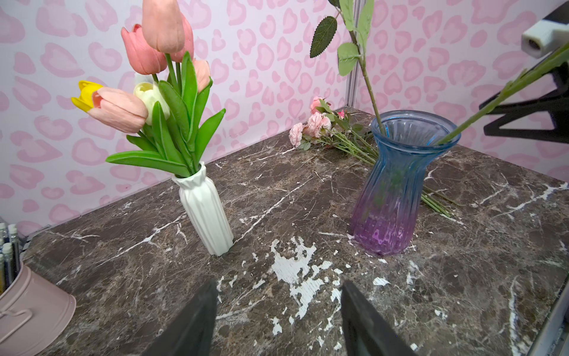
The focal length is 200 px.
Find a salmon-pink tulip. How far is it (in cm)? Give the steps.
Pixel: (119, 110)
Endpoints: (111, 126), (125, 92)
Apparent size = sqrt((125 - 111)**2 + (126 - 92)**2) = 37 px
Actual size ~ 3.2 cm
Depth = focal length * actual size / apparent size = 200 * 3.2 / 37 = 17.3 cm
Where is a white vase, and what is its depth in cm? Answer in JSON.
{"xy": [200, 200], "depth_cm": 31.2}
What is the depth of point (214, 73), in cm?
59.4
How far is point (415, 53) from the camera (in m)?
0.656
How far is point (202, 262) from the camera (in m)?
0.393
